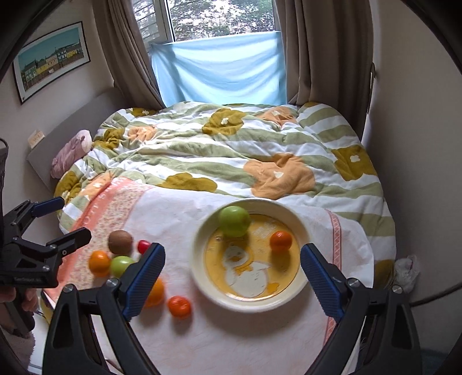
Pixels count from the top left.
| the green fruit at (x=233, y=218) z distance from camera | 284 mm |
| estimated 3D distance, the small orange fruit at (x=98, y=261) to the flowered quilt at (x=292, y=155) | 751 mm |
| width of the green fruit at (x=233, y=218) in scene | 52 mm |
| camera-to-small orange fruit at (x=98, y=261) distance | 259 mm |
